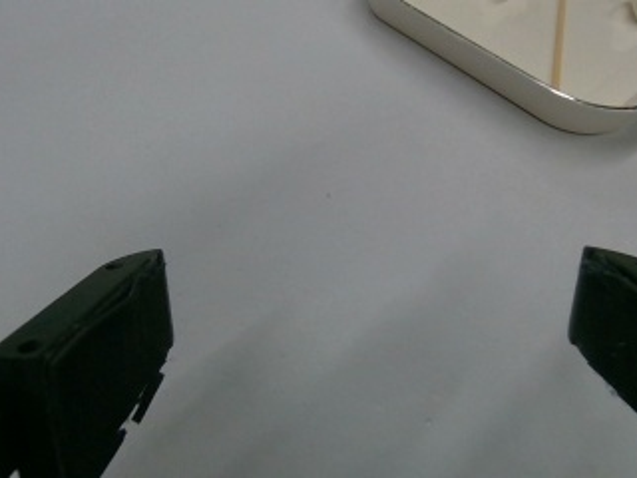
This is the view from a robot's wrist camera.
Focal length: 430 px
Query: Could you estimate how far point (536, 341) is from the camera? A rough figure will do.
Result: 12 centimeters.
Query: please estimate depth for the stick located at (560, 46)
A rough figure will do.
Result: 19 centimeters.
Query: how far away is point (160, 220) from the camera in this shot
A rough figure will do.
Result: 14 centimeters.
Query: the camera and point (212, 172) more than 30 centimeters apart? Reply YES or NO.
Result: NO.
